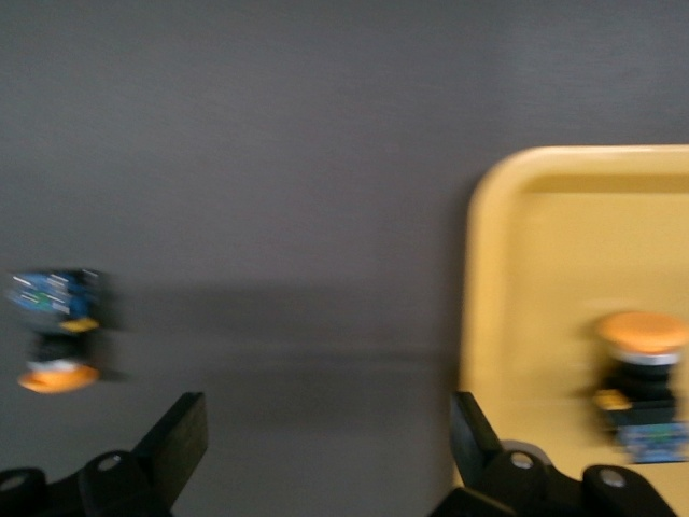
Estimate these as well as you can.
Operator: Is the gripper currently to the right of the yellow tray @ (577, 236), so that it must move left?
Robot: Nope
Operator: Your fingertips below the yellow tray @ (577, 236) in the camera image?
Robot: Yep
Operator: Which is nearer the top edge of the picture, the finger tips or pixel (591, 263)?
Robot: Pixel (591, 263)
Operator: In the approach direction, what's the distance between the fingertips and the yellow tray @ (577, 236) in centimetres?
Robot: Approximately 8.3 cm
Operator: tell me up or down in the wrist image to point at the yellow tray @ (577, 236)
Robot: Up
